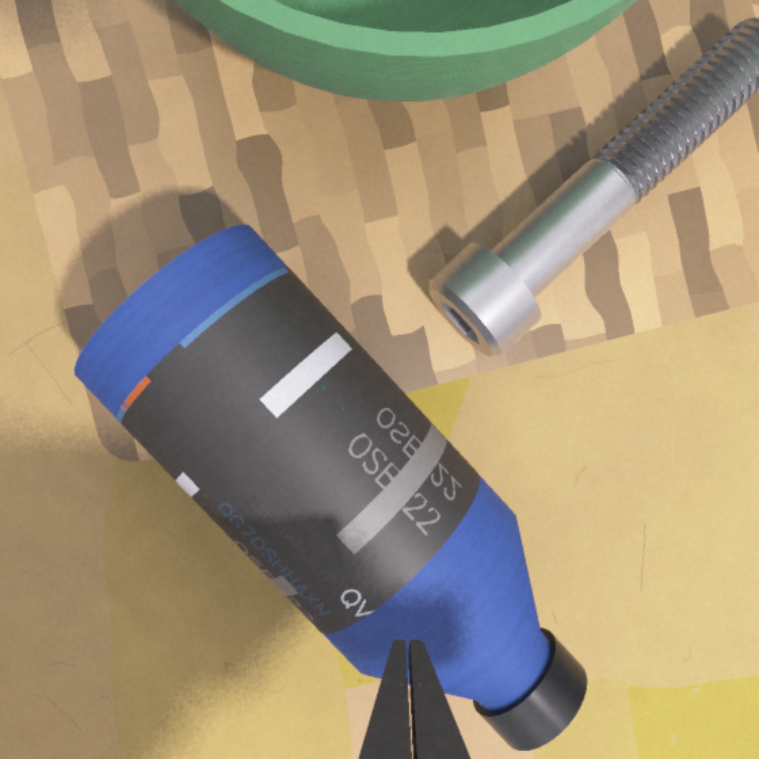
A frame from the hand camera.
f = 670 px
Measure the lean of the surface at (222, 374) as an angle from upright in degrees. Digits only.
86
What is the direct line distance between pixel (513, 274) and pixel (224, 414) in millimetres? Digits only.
87
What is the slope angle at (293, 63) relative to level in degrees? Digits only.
83
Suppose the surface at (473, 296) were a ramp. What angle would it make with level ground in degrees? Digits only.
16
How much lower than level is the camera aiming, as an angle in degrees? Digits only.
86
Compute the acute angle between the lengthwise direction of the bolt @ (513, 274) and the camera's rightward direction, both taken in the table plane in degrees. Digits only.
43
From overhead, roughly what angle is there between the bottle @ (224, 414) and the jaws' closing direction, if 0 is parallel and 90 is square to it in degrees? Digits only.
47
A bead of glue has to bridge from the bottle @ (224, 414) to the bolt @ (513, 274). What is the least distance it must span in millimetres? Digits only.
27
